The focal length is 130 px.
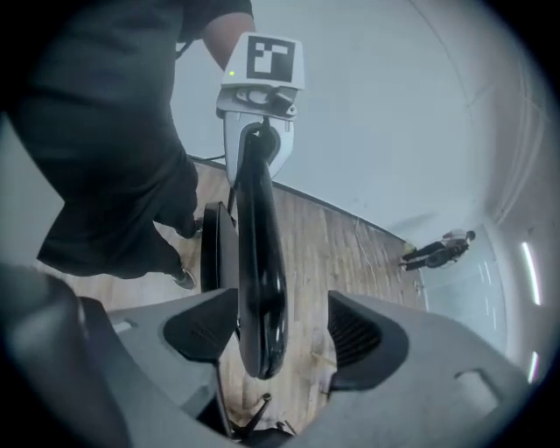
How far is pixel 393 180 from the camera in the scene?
127.0cm

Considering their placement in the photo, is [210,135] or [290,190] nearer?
[210,135]

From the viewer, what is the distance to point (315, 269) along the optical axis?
1.258 meters

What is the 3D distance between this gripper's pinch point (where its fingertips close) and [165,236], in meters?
1.158

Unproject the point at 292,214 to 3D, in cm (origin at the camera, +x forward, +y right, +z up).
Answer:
(144.0, 11.7, 12.2)

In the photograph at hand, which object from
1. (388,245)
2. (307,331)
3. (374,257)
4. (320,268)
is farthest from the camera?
(388,245)

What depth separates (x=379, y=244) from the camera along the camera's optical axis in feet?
6.858

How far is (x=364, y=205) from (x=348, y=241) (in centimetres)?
57.3

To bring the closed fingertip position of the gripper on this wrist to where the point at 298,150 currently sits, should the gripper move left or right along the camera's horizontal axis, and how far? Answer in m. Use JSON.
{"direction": "right", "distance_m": 0.162}

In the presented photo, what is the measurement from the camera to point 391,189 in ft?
4.549

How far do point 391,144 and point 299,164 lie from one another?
934mm

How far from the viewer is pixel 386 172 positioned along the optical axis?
119.9 centimetres

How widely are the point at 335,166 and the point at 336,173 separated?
95 mm

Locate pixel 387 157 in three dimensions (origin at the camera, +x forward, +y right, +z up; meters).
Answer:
(1.037, 1.069, 0.701)

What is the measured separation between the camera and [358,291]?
138.2 cm

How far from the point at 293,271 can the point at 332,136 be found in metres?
1.246

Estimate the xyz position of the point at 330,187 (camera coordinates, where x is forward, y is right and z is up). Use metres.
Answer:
(1.485, 0.575, 0.456)

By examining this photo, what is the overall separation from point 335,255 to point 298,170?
3.423 ft

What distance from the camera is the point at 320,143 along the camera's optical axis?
3.391ft

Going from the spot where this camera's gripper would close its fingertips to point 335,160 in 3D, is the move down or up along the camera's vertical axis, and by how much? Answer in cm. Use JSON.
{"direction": "up", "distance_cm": 70.1}

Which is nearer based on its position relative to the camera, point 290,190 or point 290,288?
point 290,288

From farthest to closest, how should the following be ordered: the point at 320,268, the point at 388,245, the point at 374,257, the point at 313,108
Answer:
the point at 388,245 > the point at 374,257 > the point at 320,268 > the point at 313,108

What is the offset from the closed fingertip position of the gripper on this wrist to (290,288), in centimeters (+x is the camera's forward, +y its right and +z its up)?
(96.3, 8.3, -48.6)

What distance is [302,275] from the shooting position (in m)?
1.170

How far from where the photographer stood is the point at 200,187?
1131 mm

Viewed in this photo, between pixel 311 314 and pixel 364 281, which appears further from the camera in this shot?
pixel 364 281

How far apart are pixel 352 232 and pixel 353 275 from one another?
2.131ft
